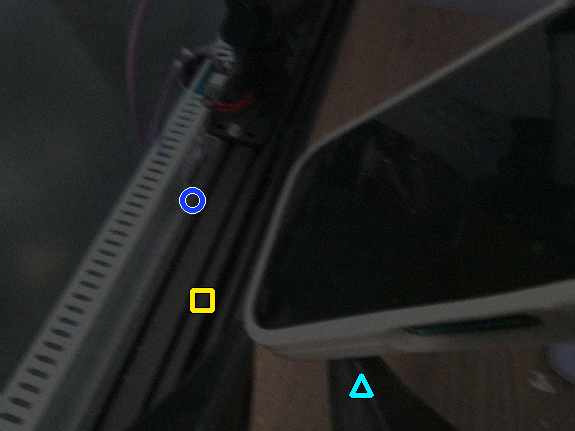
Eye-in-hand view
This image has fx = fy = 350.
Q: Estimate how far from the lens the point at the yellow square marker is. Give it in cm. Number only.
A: 31.7
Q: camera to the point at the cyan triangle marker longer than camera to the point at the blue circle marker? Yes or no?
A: no
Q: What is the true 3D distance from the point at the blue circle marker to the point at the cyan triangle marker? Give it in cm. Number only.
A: 31.8
